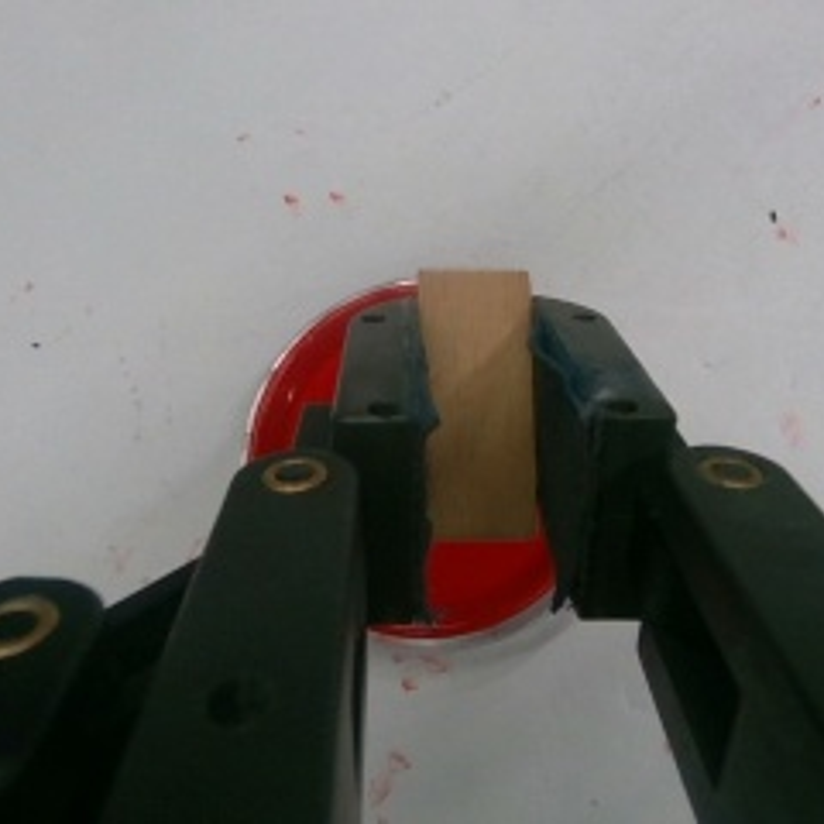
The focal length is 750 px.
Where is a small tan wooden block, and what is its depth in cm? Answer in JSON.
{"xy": [472, 300], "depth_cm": 10.8}
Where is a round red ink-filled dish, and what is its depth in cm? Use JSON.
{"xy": [489, 575], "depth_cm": 15.0}
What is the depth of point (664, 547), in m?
0.081
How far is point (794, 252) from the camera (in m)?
0.175
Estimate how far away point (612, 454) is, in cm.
8.4
